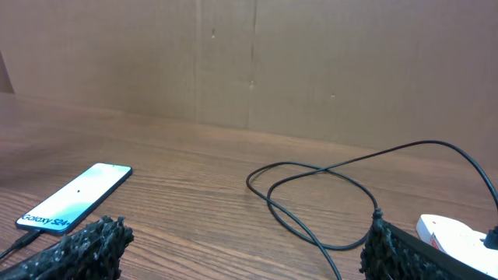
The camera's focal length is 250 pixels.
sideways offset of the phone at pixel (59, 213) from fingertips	257 mm left
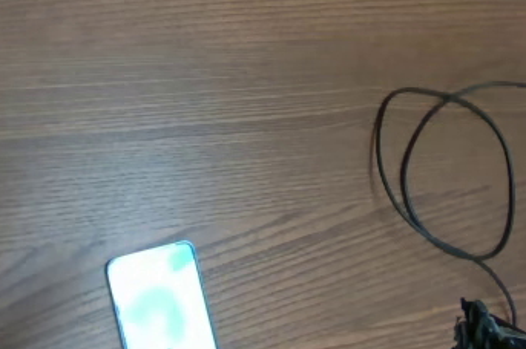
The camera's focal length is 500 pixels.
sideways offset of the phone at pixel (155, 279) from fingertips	57 mm left
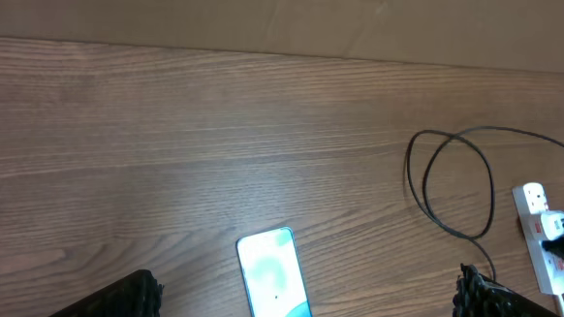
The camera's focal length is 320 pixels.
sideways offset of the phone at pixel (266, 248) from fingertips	59 mm left
